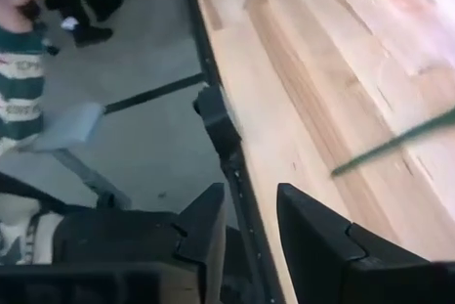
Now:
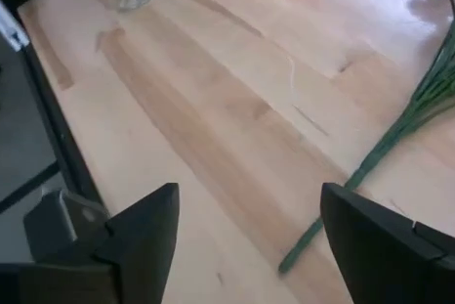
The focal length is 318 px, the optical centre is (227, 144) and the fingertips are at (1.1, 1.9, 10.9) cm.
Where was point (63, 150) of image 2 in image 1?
[207, 68]
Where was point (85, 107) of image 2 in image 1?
[228, 46]
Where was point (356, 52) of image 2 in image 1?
[438, 64]
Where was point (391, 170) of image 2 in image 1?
[425, 141]
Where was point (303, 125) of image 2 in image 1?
[378, 99]
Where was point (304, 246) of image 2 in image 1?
[351, 166]
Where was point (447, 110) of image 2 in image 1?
out of view
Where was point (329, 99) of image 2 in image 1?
[403, 88]
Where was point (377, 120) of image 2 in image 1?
[430, 110]
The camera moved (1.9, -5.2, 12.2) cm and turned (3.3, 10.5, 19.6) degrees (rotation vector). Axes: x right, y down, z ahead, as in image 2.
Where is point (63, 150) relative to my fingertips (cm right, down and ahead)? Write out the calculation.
Match in image 1: (207, 68)
Lens distortion: small
Corrected for the turn = (207, 68) rotated by (-3.3, -10.5, -19.6) degrees = (127, 106)
Disparity in x = 127 - 63 = 64 px
Pixels from centre = 127 - 227 = -100 px
Depth = (focal length * move right - pixels from centre * move ahead) / disparity = (318 * 1.9 - (-100) * 12.2) / 64 = (604.2 - (-1220)) / 64 = 1824.2 / 64 = 28.5 cm
Right of the camera ≈ -14.9 cm
Down from the camera ≈ 0.5 cm
Offset = (right, down, depth) - fingertips = (-14.9, 0.5, 28.5) - (1.1, 1.9, 10.9) = (-16.0, -1.4, 17.6) cm
Would the fingertips close on that exact spot? no
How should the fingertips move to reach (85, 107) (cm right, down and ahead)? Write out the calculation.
Match in image 1: (228, 46)
Lens distortion: small
Corrected for the turn = (228, 46) rotated by (-3.3, -10.5, -19.6) degrees = (140, 79)
Disparity in x = 140 - 85 = 55 px
Pixels from centre = 140 - 227 = -87 px
Depth = (focal length * move right - pixels from centre * move ahead) / disparity = (318 * 1.9 - (-87) * 12.2) / 55 = (604.2 - (-1061.4)) / 55 = 1665.6 / 55 = 30.3 cm
Right of the camera = (x - centre x) * depth / focal length = (85 - 227) * 30.3 / 318 = -13.5 cm
Down from the camera = (y - centre y) * depth / focal length = (107 - 144) * 30.3 / 318 = -3.5 cm
Offset = (right, down, depth) - fingertips = (-13.5, -3.5, 30.3) - (1.1, 1.9, 10.9) = (-14.6, -5.4, 19.4) cm
Would the fingertips close on that exact spot? no
